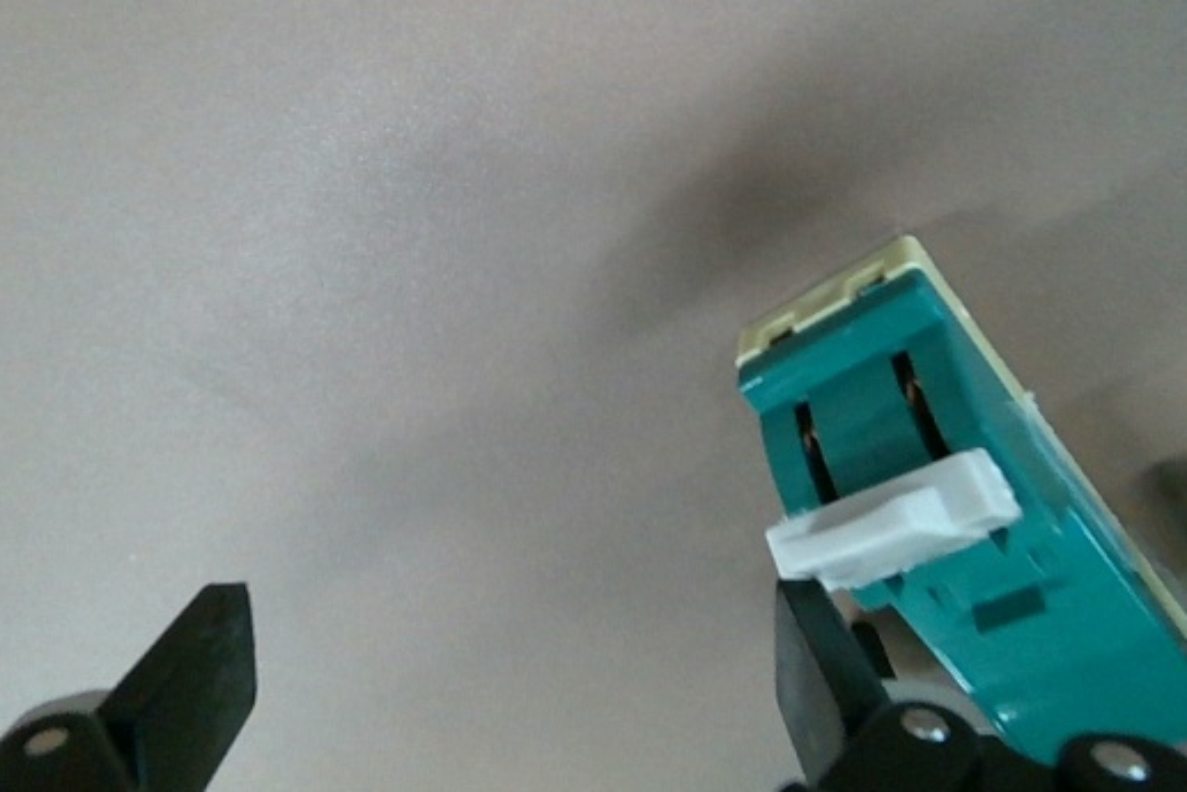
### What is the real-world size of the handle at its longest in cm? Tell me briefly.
I'd guess 4.3 cm.

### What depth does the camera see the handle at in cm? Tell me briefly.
It's roughly 15.2 cm from the lens.

